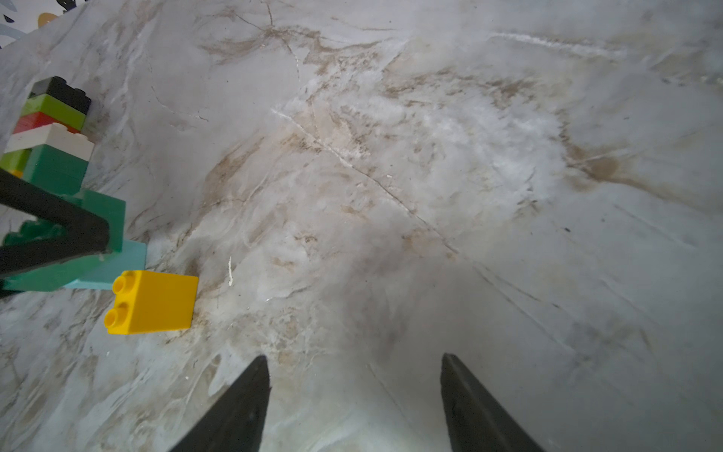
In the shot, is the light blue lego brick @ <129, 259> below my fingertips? no
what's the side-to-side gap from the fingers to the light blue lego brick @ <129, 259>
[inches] left 6.4 in
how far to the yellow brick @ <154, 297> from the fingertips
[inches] 5.0 in
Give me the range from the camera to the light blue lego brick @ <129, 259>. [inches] 7.1 in
